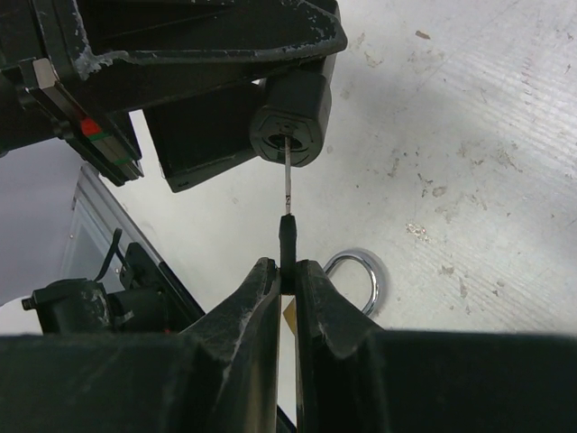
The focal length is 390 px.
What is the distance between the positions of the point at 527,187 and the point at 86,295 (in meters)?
0.41

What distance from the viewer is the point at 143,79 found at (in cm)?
11.0

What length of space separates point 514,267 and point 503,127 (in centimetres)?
8.9

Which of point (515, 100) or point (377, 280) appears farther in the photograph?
point (377, 280)

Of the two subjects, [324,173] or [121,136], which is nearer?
[121,136]

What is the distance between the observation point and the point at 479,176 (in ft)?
0.84

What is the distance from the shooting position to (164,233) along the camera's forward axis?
50.4 cm

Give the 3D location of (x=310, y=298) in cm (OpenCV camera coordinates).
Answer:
(0.6, 2.1, 9.9)

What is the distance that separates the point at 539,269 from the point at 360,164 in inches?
5.70

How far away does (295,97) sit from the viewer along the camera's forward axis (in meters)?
0.13

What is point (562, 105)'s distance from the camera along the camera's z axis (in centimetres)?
22.5

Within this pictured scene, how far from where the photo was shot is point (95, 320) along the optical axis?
1.319ft

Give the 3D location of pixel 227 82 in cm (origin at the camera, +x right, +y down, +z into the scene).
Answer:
(-1.9, -4.3, 12.5)

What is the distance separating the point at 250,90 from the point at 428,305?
0.20m

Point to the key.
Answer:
[287,225]

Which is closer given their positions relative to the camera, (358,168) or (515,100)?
(515,100)

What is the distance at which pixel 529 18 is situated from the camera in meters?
0.23

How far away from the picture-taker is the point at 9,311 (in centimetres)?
37.5
